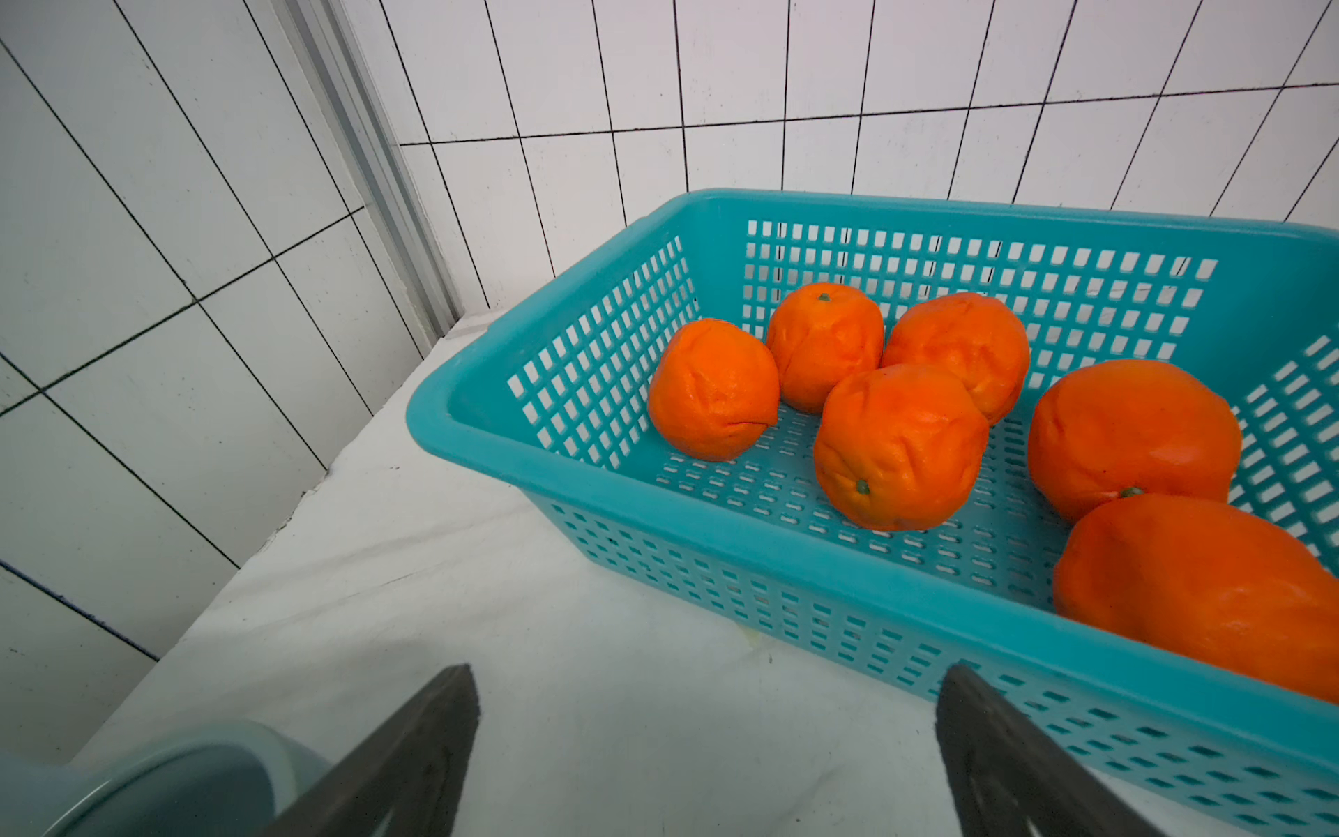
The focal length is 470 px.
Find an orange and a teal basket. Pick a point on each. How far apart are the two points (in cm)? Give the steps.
Orange: pixel (713, 399), depth ≈ 21.7 cm
Teal basket: pixel (1211, 294), depth ≈ 22.6 cm
Difference in the image plane ≈ 24.5 cm
Depth difference = 22.6 - 21.7 = 0.9 cm
Straight-line distance = sqrt(difference in the image plane^2 + depth difference^2) = sqrt(24.5^2 + 0.9^2) = 24.5 cm
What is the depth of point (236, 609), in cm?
21.5
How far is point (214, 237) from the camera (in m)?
0.289
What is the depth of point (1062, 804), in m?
0.062
